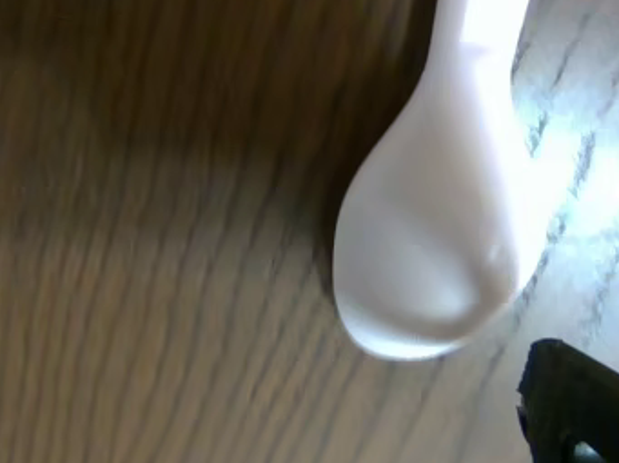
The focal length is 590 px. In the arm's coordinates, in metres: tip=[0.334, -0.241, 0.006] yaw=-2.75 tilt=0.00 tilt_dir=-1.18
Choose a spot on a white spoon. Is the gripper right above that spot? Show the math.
White spoon: pixel (447, 209)
Where the gripper would land: (241, 308)
Error right in the image: about 0.034 m
Error up in the image: about 0.024 m
Image right, in the arm's axes = (cos(yaw), sin(yaw)) = (cos(-2.75), sin(-2.75)) = (-0.924, -0.382)
Image up, in the arm's axes = (-sin(yaw), cos(yaw)) = (0.382, -0.924)
Move = error right * image right + error up * image up = 0.034 * (-0.924, -0.382) + 0.024 * (0.382, -0.924) = (-0.022, -0.035) m
New position = tip + move = (0.334, -0.241) + (-0.022, -0.035) = (0.312, -0.276) m
Distance to move = sqrt((-0.022)^2 + (-0.035)^2) = 0.041 m
Lined up (within 0.02 m)? 0.041 >= 0.02, so no
